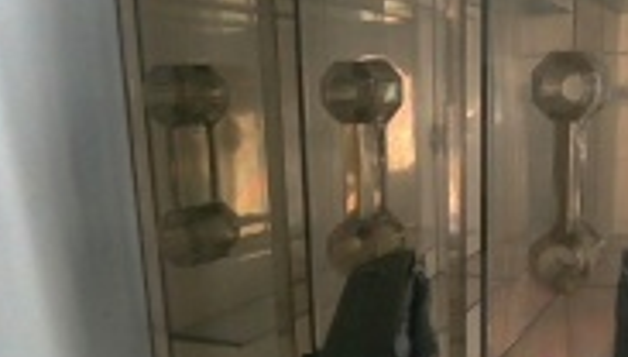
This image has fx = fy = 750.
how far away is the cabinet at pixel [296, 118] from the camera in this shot Approximately 133 millimetres
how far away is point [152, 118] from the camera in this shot Approximately 147 millimetres
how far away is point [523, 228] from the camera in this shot Approximately 96 millimetres
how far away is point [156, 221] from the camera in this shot Approximately 151 millimetres
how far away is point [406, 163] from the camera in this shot Approximately 125 millimetres
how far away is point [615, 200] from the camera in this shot Approximately 90 millimetres
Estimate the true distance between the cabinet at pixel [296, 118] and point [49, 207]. Approximately 47 millimetres
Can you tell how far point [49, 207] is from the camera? Approximately 142 millimetres
